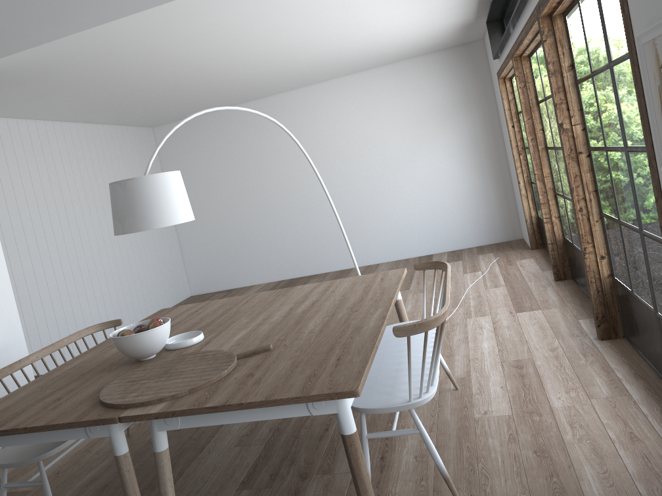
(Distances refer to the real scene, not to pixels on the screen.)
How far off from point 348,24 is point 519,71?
1676 millimetres

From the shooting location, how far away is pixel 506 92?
7.18 m

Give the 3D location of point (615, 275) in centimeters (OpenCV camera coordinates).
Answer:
(183, 18, 387)

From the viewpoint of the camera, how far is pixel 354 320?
286 cm

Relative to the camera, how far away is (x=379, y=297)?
324 cm

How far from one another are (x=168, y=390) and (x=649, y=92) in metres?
2.06

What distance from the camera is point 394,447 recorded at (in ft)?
10.3

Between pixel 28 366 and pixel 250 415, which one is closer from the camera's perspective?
pixel 250 415

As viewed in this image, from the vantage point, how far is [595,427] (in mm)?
2931

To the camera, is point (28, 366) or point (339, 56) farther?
point (339, 56)

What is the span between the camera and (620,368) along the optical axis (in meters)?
3.53

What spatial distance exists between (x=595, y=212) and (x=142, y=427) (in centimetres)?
343

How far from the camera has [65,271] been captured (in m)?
6.67

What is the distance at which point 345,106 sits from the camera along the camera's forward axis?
8.54 metres

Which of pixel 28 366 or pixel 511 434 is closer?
pixel 511 434

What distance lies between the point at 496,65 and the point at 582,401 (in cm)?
494

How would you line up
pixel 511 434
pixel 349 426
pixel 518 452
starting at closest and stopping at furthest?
pixel 349 426
pixel 518 452
pixel 511 434

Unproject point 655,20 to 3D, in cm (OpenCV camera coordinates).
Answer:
(103, -72, 187)

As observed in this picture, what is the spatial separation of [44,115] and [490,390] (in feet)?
18.5

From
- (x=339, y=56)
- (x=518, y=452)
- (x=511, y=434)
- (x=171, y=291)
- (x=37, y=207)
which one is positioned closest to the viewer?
(x=518, y=452)

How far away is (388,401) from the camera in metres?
2.56

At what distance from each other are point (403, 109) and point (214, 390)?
6802 millimetres

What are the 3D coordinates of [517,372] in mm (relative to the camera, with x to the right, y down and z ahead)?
(1167, 781, 3762)
